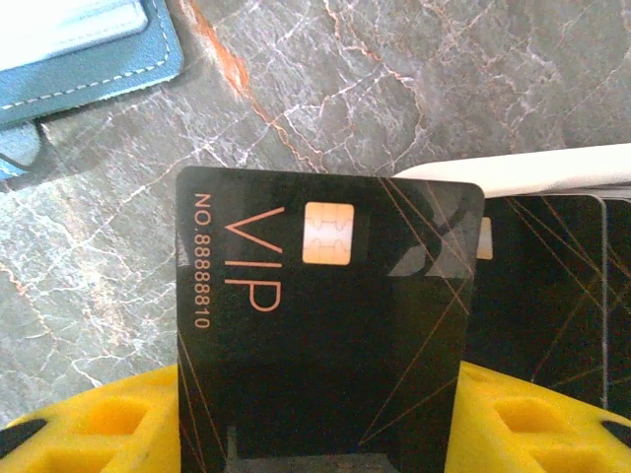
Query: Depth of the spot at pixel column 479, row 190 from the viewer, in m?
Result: about 0.070 m
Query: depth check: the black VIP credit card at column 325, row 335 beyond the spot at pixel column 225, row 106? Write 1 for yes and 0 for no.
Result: 0
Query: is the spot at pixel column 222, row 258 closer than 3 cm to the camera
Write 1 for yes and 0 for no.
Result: 0
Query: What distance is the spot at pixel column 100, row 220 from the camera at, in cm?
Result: about 10.6 cm
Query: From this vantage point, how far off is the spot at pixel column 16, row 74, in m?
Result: about 0.091 m
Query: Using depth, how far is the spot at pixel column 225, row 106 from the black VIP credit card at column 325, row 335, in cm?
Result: about 7.0 cm
